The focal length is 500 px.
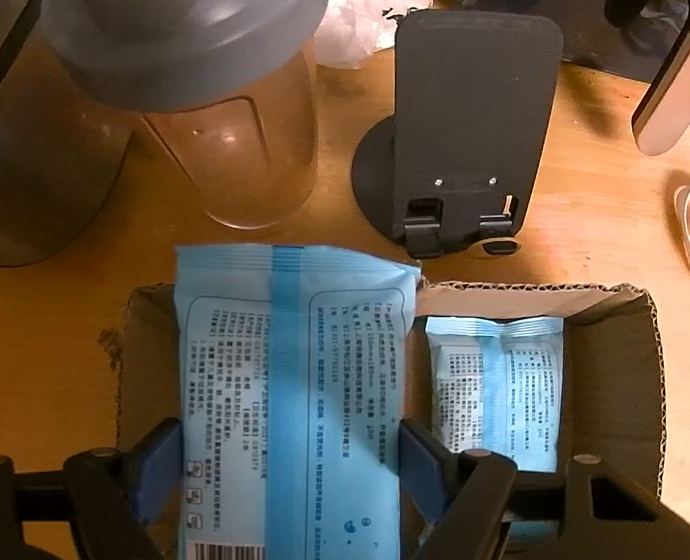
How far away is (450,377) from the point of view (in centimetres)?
23.3

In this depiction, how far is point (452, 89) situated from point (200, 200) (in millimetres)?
127

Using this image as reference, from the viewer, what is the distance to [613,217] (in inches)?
11.12

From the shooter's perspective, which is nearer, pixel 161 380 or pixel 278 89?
pixel 278 89

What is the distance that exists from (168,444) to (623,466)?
0.200 m

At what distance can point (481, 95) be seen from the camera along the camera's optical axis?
6.94 inches

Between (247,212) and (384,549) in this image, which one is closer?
(384,549)

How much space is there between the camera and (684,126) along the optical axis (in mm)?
234

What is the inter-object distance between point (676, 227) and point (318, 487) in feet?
0.970

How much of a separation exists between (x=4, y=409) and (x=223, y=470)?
218mm

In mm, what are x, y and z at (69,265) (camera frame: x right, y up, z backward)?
(-166, 11, -269)

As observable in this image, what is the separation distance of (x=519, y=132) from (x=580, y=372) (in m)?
0.133

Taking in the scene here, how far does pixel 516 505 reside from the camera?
85 mm

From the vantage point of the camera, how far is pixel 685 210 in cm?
27.0

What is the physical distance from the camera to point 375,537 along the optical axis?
0.123m

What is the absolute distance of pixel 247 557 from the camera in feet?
0.387

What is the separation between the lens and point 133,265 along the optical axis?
270mm

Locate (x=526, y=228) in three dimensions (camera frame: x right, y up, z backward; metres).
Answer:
(0.107, 0.031, -0.279)

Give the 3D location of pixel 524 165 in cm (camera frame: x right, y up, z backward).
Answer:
(7.9, 5.0, -20.5)

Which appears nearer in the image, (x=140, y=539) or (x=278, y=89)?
(x=140, y=539)

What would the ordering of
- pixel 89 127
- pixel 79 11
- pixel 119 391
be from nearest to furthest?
pixel 79 11, pixel 119 391, pixel 89 127

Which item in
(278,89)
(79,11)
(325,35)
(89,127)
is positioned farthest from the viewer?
(325,35)

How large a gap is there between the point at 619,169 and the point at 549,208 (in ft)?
0.218
